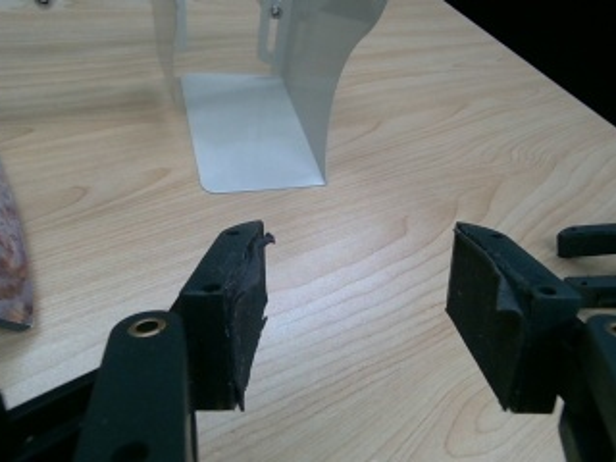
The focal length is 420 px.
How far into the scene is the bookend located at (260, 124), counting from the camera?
12.7 inches
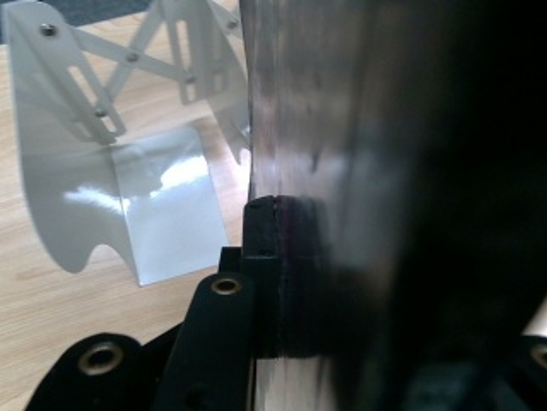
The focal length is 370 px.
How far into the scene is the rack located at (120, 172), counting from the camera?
13.2 inches
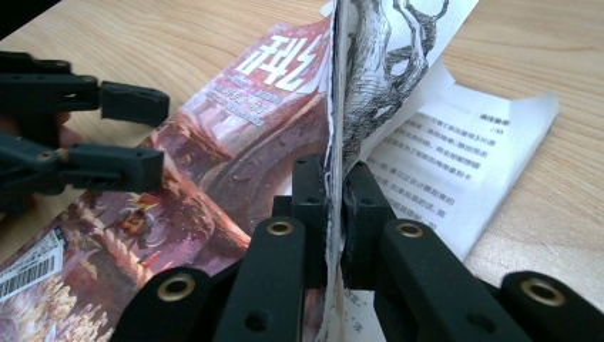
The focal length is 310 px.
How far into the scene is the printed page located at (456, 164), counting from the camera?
5.6 inches
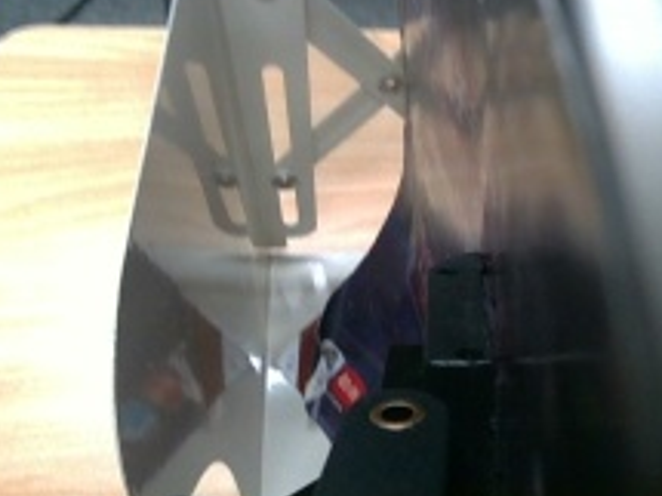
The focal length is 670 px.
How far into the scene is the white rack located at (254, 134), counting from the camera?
9.4 inches
